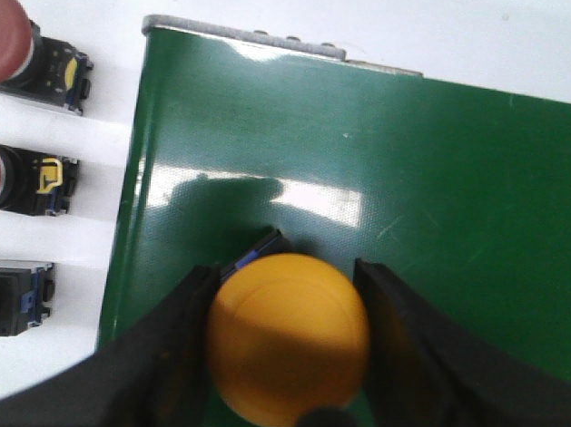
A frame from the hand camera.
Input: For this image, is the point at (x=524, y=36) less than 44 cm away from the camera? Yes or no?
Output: Yes
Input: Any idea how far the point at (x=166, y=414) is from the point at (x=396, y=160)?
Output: 13.3 cm
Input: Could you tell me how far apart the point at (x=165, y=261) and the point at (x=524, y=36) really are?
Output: 23.5 cm
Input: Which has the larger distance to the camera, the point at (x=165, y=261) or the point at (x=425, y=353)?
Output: The point at (x=165, y=261)
